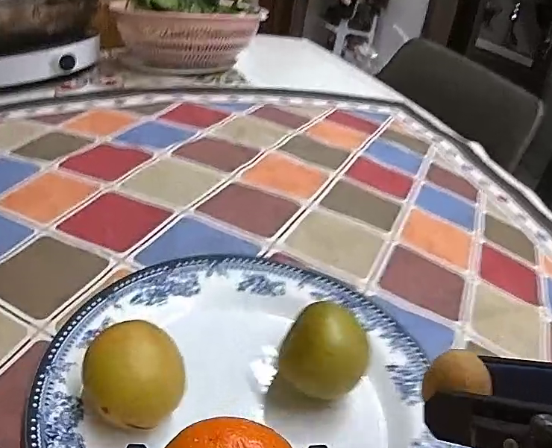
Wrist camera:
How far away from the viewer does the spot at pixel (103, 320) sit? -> 236 millimeters
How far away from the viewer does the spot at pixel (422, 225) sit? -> 412 millimeters
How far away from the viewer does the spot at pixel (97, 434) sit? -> 181 millimeters
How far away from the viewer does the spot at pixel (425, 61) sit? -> 844 millimeters
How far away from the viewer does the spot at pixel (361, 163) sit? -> 501 millimeters
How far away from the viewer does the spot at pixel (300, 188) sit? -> 423 millimeters
